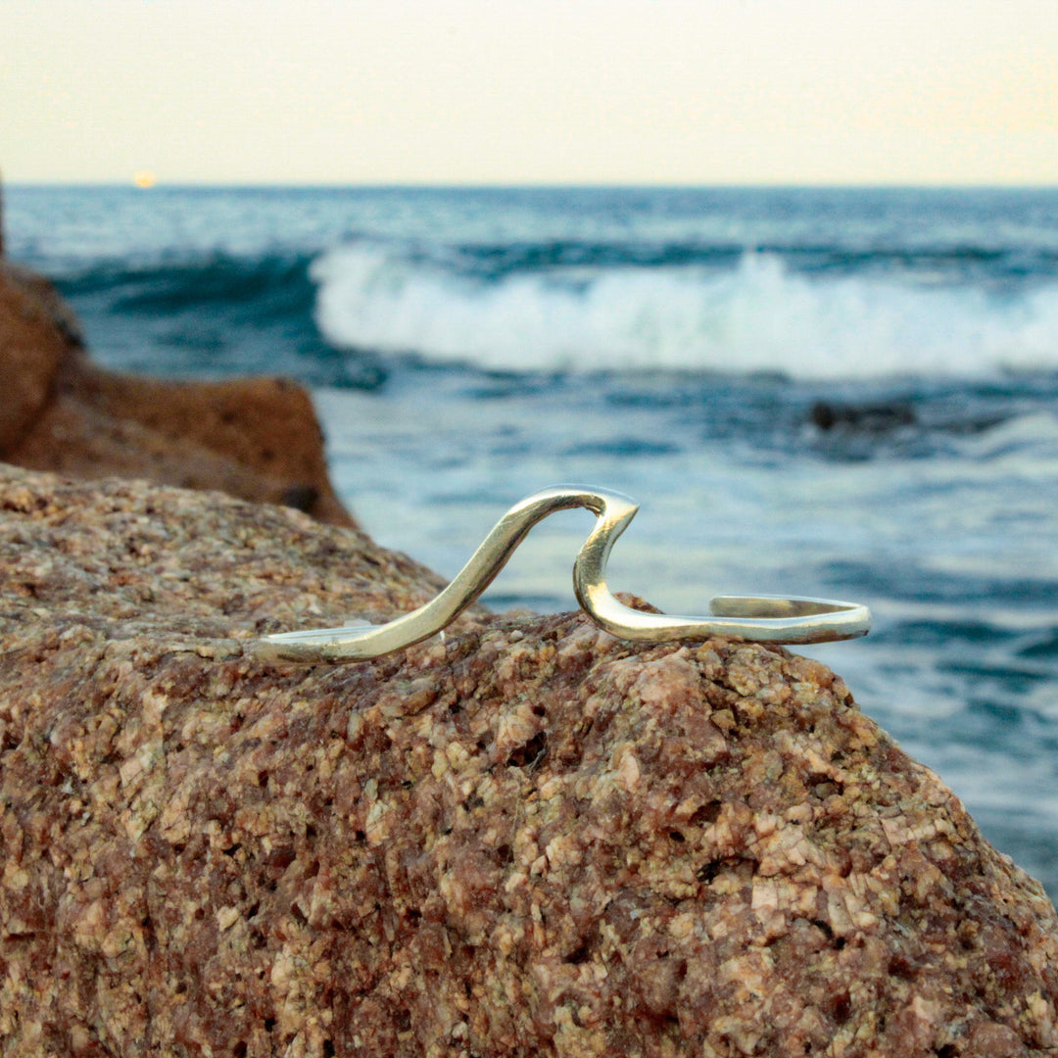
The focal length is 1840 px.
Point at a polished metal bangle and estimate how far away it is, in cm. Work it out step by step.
Position in the image: (590, 596)
Edges: (260, 643), (864, 608)
Apparent span = √((864 - 260)² + (643 - 608)²) = 605 px
Actual span ≈ 6.2 cm
Distance from the camera = focal length · actual span / apparent span = 1840 · 6.2 / 605 = 18.9 cm
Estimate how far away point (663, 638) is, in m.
0.18
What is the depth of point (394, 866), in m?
0.18
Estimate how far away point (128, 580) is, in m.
0.24
